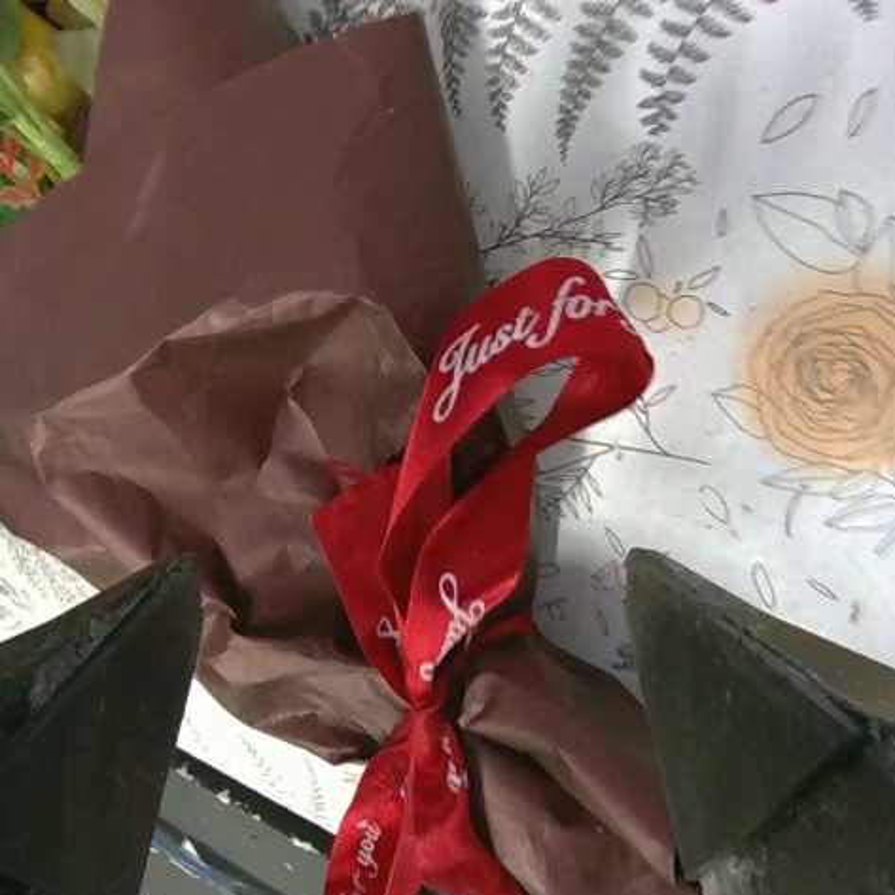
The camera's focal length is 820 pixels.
Operator: Could you estimate how far the wrapping paper located at (188, 358) is from the fingertips of the gripper?
Robot: 7.7 centimeters
Operator: Check the distance from my fingertips to the red ribbon.
Robot: 3.9 centimeters
